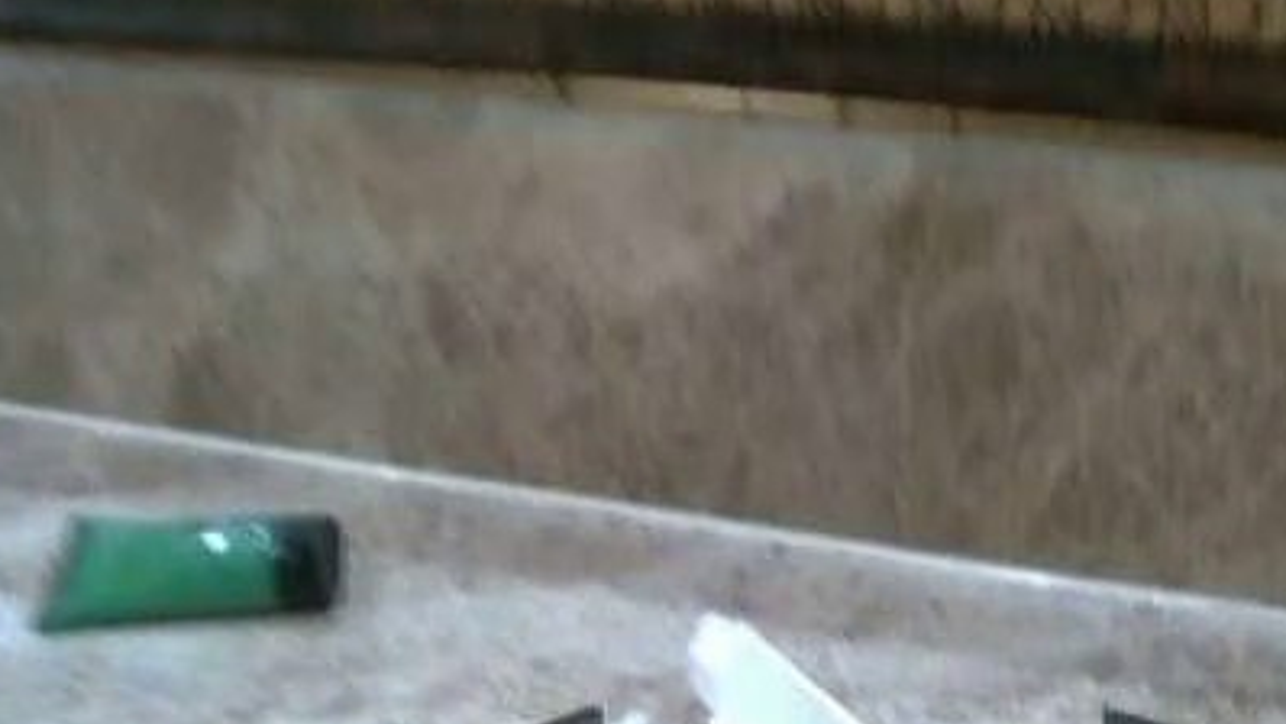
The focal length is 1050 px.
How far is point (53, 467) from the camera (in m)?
0.451
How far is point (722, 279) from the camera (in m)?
0.397
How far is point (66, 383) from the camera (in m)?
0.480
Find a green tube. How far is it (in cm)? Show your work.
Location: (127, 570)
Edge pixels: (55, 575), (340, 571)
Size in the image = √((340 − 55)² + (575 − 571)²) = 285 px
True size ≈ 10.1 cm
Depth = focal length × true size ÷ size in the image = 1050 × 10.1 ÷ 285 = 37.2 cm
